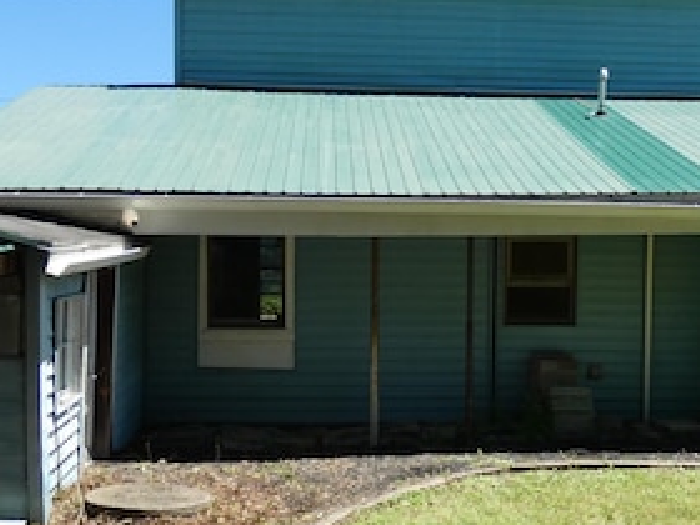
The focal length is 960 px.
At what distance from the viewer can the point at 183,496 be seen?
730cm

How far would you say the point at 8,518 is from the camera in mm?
6946

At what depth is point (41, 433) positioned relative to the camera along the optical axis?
6920mm

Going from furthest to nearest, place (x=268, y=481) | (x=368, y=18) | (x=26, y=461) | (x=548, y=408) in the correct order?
(x=368, y=18), (x=548, y=408), (x=268, y=481), (x=26, y=461)

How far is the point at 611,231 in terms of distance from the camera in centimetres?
937

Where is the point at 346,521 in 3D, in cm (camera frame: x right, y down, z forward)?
(-2, 188, 687)

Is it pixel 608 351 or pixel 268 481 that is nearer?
pixel 268 481

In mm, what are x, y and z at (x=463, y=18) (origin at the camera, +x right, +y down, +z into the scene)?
(1670, -3535, 14079)

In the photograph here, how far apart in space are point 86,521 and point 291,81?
8386mm

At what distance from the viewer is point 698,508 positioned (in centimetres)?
696

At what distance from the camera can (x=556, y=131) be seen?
11.6 meters

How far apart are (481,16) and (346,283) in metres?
5.20

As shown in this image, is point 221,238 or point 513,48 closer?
point 221,238

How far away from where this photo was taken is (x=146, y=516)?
6991mm

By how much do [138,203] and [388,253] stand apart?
334 cm

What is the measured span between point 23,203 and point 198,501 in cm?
339

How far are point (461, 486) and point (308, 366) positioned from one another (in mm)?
3599

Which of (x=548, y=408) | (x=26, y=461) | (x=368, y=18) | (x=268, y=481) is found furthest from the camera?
(x=368, y=18)

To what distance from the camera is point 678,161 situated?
10327mm

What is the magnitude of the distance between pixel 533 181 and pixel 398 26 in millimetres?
5315

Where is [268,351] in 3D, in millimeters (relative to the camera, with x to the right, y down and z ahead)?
(-918, 1022, 10977)

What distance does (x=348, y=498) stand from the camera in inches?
295

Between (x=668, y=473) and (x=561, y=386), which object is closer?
(x=668, y=473)
